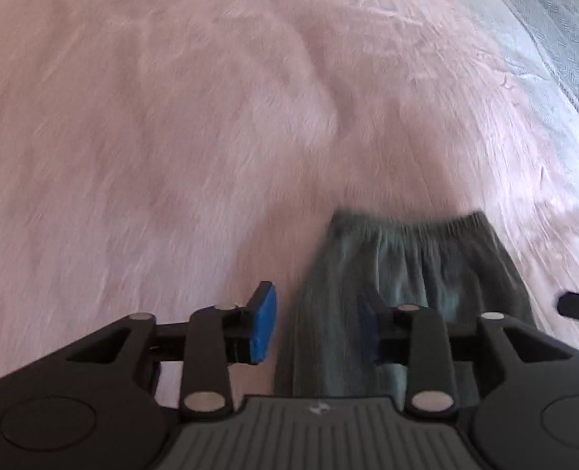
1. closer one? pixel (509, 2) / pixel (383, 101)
Pixel (383, 101).
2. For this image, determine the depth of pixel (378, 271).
20.7 centimetres.
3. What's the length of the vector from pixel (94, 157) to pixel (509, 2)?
84.3 centimetres.
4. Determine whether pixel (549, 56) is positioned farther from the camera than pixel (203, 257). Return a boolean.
True
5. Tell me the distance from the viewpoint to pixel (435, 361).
7.4 centimetres.
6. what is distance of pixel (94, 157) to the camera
17.3 centimetres.
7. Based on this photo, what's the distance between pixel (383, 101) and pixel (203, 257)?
19.0 centimetres.
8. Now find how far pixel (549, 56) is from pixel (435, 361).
80.9 centimetres.
